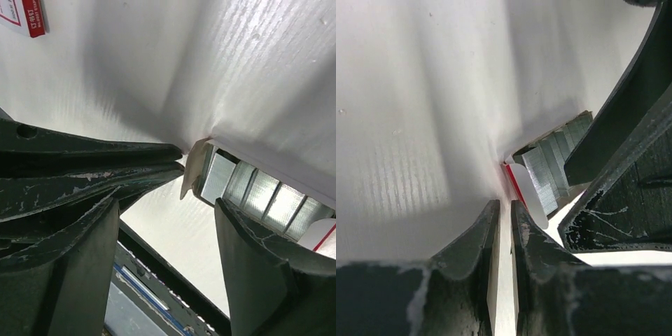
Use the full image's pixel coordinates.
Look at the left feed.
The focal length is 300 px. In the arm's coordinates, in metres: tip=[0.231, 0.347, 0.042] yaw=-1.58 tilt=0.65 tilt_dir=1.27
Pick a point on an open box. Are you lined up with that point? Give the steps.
Open box: at (322, 234)
Going straight down, the gripper lands at: (199, 169)
Offset right in the picture ~ 0.068 m
Offset up in the picture ~ -0.008 m
Picture right, in the arm's axes = (cos(yaw), sin(yaw)) = (cos(-1.58), sin(-1.58)) = (-0.009, -1.000)
Picture up, in the arm's axes = (-sin(yaw), cos(yaw)) = (1.000, -0.009)
Move = offset right * picture right + offset up * picture up = 0.068 * (-0.009, -1.000) + (-0.008) * (1.000, -0.009) = (-0.009, -0.068) m
Target = tip + move = (0.231, 0.347) + (-0.009, -0.068) = (0.222, 0.279) m
Length of the move = sqrt((-0.009)**2 + (-0.068)**2) = 0.069 m
Lined up (within 0.02 m)? 0.069 >= 0.02, so no
